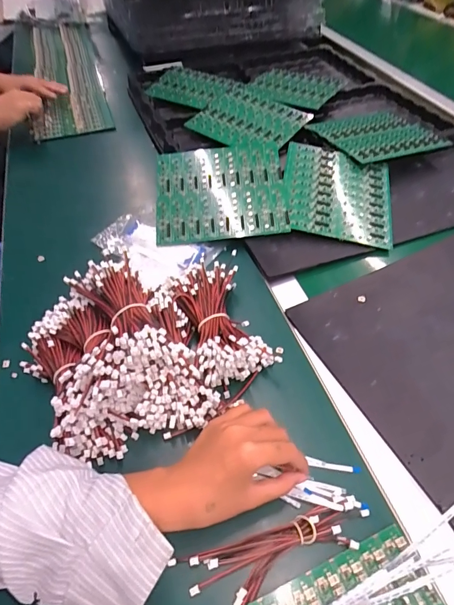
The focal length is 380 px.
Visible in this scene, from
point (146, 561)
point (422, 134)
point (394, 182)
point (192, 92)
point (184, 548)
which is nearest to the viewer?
point (146, 561)

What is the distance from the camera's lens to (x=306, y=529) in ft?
1.079

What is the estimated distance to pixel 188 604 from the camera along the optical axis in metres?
0.303

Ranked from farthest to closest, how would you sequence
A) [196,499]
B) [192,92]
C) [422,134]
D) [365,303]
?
[192,92] > [422,134] > [365,303] > [196,499]

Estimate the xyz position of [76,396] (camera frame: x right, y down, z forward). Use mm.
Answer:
(-143, 89, 358)

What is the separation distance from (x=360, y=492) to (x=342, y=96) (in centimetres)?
79.6

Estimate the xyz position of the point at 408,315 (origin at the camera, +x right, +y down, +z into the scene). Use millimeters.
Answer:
(225, 16, 471)

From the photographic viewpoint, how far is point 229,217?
565 millimetres

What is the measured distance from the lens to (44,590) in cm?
28.5

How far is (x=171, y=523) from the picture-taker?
296mm

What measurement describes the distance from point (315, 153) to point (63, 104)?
575 millimetres

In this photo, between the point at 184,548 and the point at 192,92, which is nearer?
the point at 184,548

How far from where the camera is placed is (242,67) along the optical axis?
91.0 centimetres

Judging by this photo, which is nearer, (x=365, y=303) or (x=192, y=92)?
(x=365, y=303)

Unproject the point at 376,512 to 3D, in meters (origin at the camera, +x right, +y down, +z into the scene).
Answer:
(0.135, 0.189, 0.342)

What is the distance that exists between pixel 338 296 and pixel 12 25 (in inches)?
53.05

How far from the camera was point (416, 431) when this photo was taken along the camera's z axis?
386 mm

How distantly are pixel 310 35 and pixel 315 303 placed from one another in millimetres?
968

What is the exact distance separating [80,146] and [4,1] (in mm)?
872

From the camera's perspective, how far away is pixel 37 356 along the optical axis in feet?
1.375

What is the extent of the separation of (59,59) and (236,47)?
1.991ft

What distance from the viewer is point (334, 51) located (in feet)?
3.105

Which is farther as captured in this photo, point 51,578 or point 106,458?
point 106,458
